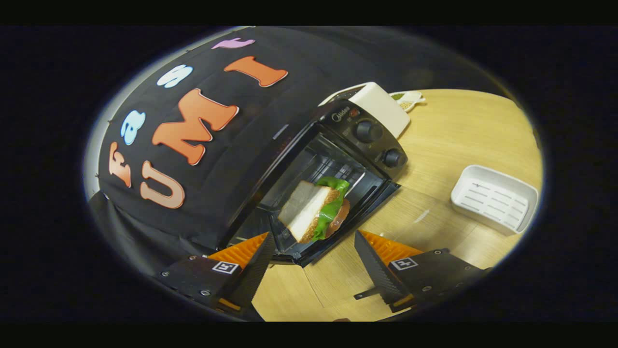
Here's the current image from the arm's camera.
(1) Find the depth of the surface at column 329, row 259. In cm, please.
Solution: Roughly 27.7 cm from the viewpoint.
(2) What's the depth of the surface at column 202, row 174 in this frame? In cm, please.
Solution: About 57.3 cm.
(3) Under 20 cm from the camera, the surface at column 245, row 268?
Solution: Yes
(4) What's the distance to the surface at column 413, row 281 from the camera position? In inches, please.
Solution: Around 2.0 in.
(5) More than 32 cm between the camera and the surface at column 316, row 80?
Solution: Yes
